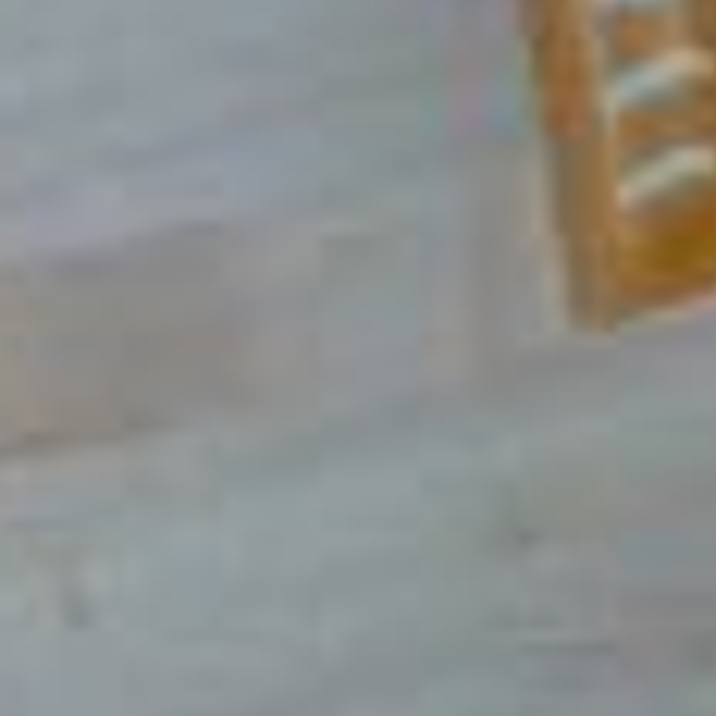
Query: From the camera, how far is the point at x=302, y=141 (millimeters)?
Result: 338mm, roughly.
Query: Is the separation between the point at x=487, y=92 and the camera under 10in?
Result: No.
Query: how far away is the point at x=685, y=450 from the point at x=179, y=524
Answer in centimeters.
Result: roughly 12.2cm
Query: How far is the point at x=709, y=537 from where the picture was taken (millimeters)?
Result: Around 364mm.
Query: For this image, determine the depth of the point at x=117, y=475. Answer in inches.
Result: The point at x=117, y=475 sits about 14.4in away.
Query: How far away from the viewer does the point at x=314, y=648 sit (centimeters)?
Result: Depth: 37.8cm.
